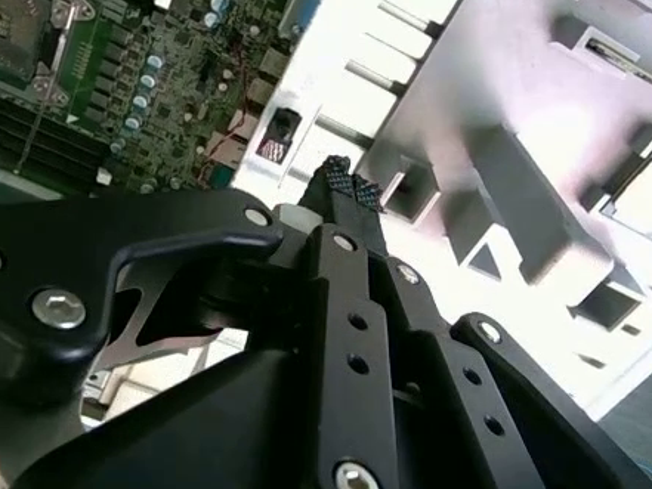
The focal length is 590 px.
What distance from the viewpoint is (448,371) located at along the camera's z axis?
9.3cm

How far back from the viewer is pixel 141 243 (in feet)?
0.296

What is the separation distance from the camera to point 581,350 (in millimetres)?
482

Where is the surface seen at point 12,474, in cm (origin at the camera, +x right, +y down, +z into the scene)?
(-3.5, 2.6, 6.3)

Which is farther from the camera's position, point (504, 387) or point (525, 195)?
point (525, 195)

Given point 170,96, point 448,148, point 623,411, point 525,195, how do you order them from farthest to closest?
point 623,411
point 448,148
point 170,96
point 525,195

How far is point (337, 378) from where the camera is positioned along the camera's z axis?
7.9cm

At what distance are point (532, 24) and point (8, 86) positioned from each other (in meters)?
0.308

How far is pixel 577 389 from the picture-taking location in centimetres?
50.5

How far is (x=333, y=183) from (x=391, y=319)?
0.173 feet

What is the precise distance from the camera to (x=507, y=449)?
0.266ft

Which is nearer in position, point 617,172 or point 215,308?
point 215,308

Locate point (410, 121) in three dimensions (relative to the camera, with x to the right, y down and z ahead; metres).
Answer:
(0.052, -0.077, 0.371)

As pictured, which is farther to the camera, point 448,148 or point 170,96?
point 448,148

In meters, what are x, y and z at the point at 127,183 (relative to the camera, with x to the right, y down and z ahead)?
(-0.127, -0.039, 0.370)

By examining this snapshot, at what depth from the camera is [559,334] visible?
18.58 inches

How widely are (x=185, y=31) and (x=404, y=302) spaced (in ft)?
0.861

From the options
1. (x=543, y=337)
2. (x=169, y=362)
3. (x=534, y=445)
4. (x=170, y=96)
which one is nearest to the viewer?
(x=534, y=445)

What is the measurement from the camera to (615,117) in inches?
14.59

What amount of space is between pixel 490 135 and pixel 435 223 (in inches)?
2.81

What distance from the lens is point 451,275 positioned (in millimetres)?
441

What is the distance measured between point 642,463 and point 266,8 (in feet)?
6.434

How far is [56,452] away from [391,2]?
0.328 m
